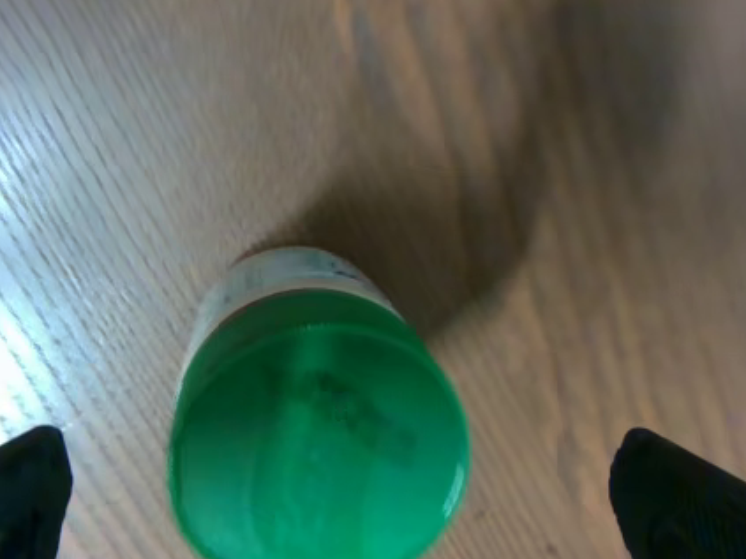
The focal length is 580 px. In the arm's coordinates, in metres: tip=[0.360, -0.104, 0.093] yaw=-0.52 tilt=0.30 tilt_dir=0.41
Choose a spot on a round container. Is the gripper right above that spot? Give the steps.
Round container: pixel (318, 469)
Spot straight below the gripper: (311, 399)
Offset right in the picture ~ 0.001 m
Offset up in the picture ~ -0.016 m
Picture right, in the arm's axes = (cos(yaw), sin(yaw)) = (cos(-0.52), sin(-0.52)) = (0.868, -0.497)
Picture up, in the arm's axes = (-sin(yaw), cos(yaw)) = (0.497, 0.868)
Move = offset right * picture right + offset up * picture up = 0.001 * (0.868, -0.497) + (-0.016) * (0.497, 0.868) = (-0.007, -0.014) m
Goal = tip + move = (0.360, -0.104) + (-0.007, -0.014) = (0.353, -0.118) m
Distance to move = sqrt((-0.007)**2 + (-0.014)**2) = 0.016 m
Lined up (within 0.02 m)? 0.016 < 0.02, so yes
